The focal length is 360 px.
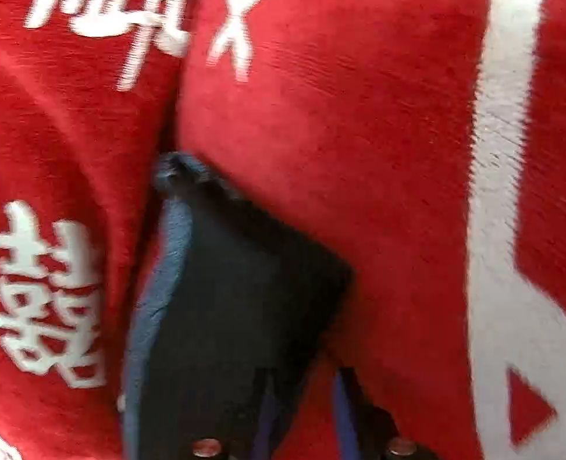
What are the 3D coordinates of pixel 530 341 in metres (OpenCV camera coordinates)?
(0.060, 0.025, 0.068)

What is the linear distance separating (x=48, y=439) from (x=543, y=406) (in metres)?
0.54

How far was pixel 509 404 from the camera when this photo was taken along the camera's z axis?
7.3cm

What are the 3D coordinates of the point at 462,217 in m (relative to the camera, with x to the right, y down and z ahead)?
(0.045, -0.004, 0.083)

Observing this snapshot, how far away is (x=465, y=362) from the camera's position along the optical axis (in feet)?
0.28

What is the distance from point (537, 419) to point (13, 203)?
0.36m

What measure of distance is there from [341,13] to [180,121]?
0.17 meters

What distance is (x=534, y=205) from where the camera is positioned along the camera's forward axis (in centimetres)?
6.6

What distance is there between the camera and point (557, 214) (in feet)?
0.20

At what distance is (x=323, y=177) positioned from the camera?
0.13 m

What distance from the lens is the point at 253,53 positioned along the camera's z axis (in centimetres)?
15.6

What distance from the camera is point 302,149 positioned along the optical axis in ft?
0.44

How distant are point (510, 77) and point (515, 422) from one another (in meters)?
0.09

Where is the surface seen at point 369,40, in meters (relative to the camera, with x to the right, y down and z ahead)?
(0.026, -0.061, 0.100)

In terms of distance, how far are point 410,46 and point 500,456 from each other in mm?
122

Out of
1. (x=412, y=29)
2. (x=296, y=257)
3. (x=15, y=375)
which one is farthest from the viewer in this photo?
(x=15, y=375)

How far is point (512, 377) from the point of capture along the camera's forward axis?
72 mm

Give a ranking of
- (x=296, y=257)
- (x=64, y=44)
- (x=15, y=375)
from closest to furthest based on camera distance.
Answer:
(x=296, y=257), (x=64, y=44), (x=15, y=375)

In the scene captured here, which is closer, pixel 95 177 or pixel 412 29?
pixel 412 29

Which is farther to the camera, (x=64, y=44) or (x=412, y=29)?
(x=64, y=44)

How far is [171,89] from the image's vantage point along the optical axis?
23.9cm

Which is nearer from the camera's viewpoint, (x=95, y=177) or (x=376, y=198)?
(x=376, y=198)

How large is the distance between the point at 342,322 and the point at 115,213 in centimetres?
21.8
